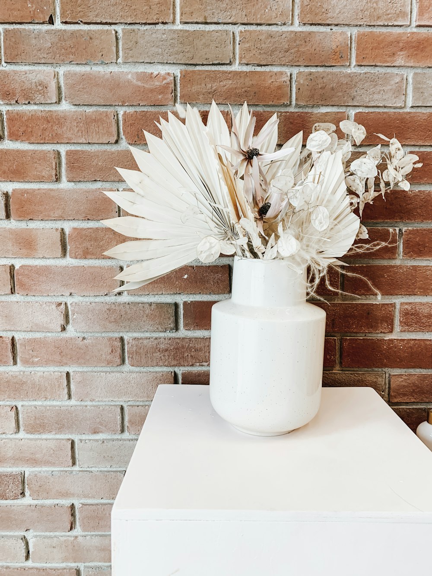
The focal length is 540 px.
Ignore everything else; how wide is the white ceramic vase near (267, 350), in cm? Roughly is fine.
Somewhere near 16 cm.
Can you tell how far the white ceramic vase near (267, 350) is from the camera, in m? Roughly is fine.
0.78 m.
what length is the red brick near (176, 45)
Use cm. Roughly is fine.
About 20 cm, I think.
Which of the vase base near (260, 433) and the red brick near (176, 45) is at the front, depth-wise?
The vase base is closer to the camera.
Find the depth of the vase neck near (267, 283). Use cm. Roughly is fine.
The depth is 79 cm.
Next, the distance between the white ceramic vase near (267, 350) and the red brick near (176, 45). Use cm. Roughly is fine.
It comes to 57 cm.
